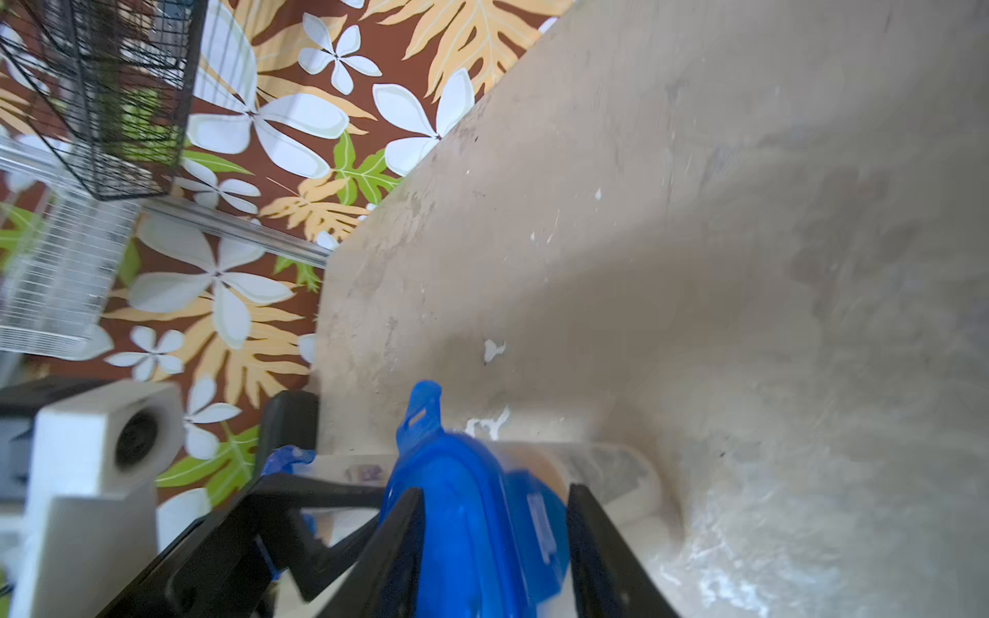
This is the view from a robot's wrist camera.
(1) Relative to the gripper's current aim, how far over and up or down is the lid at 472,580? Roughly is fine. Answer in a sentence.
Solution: Move 1 centimetre left and 4 centimetres down to align with the lid at 472,580.
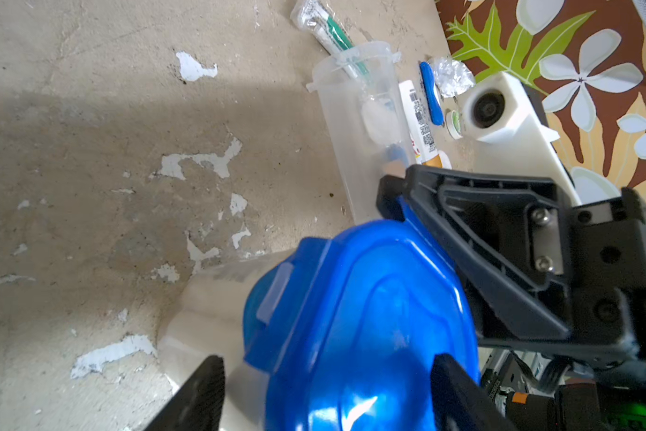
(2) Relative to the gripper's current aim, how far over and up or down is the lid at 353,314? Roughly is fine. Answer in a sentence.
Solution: Move 1 centimetre right and 2 centimetres up to align with the lid at 353,314.
